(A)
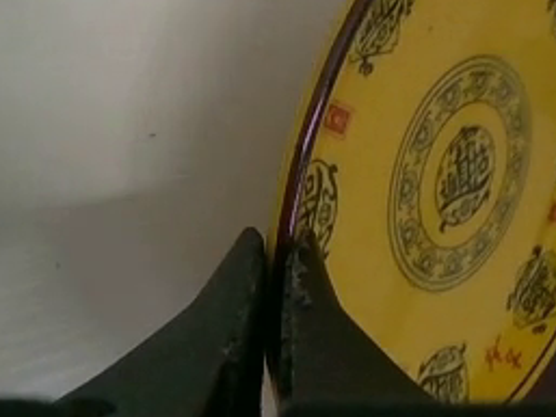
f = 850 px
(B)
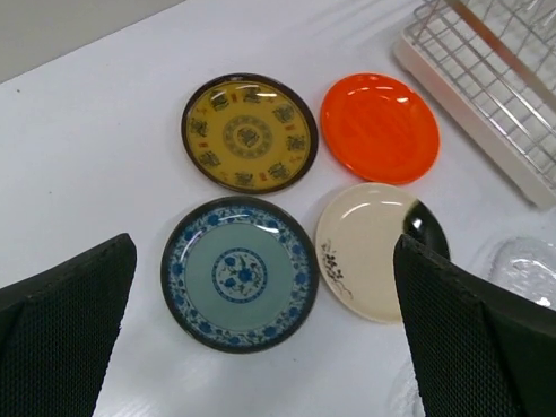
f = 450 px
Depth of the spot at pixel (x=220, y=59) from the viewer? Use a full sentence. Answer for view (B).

Relative to the camera, the spot at pixel (x=220, y=59) sits at a depth of 52.6 cm.

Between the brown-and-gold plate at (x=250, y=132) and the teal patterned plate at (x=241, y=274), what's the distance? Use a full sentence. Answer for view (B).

The teal patterned plate at (x=241, y=274) lies at a distance from the brown-and-gold plate at (x=250, y=132) of about 16.0 cm.

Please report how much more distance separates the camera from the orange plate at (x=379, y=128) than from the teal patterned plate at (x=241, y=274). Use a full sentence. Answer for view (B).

From the viewpoint, the orange plate at (x=379, y=128) is farther than the teal patterned plate at (x=241, y=274) by approximately 9.7 cm.

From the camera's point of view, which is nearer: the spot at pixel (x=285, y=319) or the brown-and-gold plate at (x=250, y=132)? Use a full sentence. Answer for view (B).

In the comparison between the spot at pixel (x=285, y=319) and the brown-and-gold plate at (x=250, y=132), the closer to the camera is the spot at pixel (x=285, y=319).

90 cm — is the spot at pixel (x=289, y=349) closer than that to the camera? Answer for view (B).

Yes.

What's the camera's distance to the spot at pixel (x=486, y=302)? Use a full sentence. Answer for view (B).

Measured from the camera, the spot at pixel (x=486, y=302) is 8.9 cm away.

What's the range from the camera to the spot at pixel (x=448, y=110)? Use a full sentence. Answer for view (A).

The estimated depth of the spot at pixel (x=448, y=110) from the camera is 18.3 cm.

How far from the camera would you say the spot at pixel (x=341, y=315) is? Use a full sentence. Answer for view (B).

The range from the camera to the spot at pixel (x=341, y=315) is 44.3 cm.

